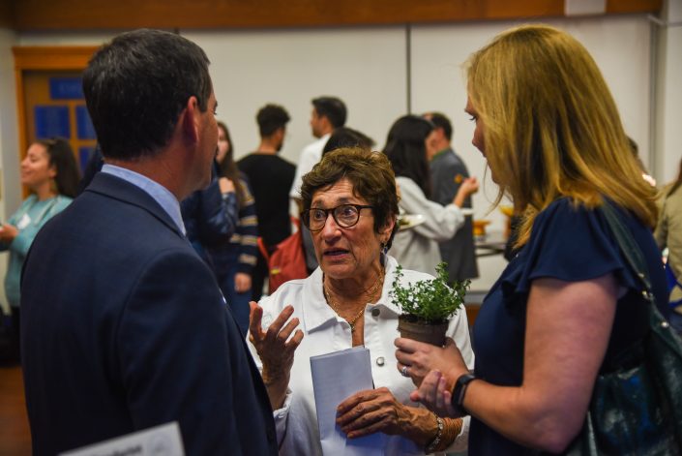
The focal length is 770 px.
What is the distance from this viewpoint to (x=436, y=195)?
5.66 m

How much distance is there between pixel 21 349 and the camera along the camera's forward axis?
1.32 metres

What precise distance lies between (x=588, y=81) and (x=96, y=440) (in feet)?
3.30

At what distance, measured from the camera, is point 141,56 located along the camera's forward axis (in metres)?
1.23

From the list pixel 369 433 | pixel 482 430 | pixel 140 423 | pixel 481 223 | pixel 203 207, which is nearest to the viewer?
pixel 140 423

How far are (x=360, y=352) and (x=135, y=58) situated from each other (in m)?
0.83

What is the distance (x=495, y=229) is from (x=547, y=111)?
6.62 m

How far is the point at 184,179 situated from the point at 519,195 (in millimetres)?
587

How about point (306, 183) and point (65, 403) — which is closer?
point (65, 403)

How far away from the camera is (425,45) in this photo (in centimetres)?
780

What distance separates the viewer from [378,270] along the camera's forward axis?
221 centimetres

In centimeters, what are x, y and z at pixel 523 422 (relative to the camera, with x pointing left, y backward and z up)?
(-30, -125, -32)

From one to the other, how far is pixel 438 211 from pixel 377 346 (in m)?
2.22

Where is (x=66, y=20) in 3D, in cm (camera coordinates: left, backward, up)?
(279, -778, 210)

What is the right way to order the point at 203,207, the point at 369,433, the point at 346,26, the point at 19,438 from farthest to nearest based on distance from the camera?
the point at 346,26, the point at 19,438, the point at 203,207, the point at 369,433

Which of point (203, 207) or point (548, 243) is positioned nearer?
point (548, 243)

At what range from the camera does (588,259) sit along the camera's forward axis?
1.20 m

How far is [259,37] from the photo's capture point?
7863 millimetres

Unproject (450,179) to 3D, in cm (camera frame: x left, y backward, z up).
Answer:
(-80, -564, 36)

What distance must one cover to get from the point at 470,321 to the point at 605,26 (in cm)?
347

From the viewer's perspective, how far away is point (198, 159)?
4.35 feet

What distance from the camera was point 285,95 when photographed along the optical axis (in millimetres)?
7914

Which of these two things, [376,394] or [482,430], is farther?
[376,394]
